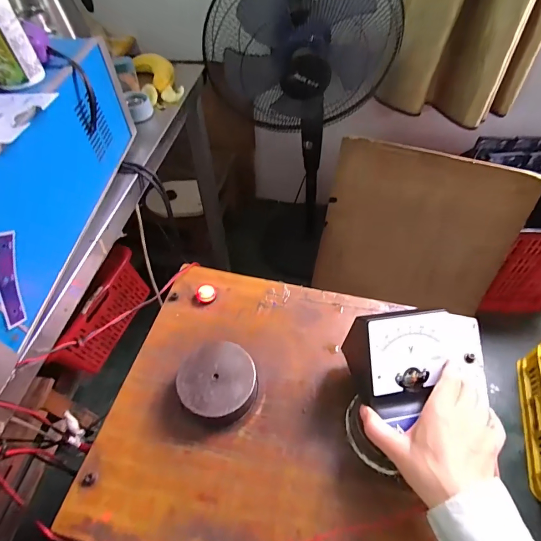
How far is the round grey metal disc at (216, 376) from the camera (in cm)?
43.6
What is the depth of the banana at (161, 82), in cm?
70.5
